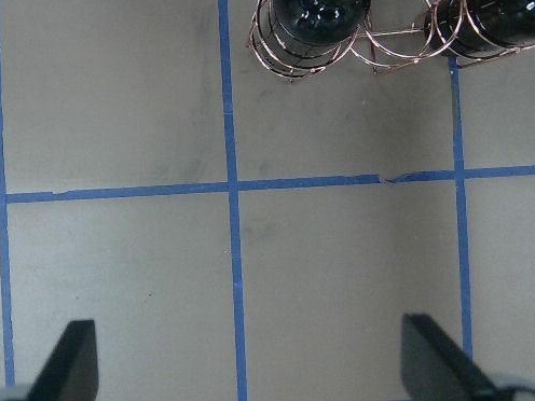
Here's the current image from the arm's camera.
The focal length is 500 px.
side shift to align with the basket near column 379, row 13 - Right: 0.165 m
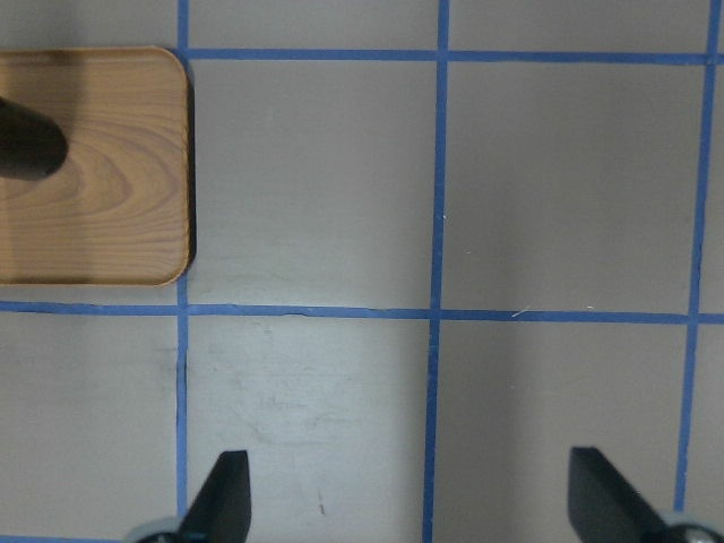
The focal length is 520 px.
side shift to align with the tray near column 113, row 180 - Left: 0.249 m
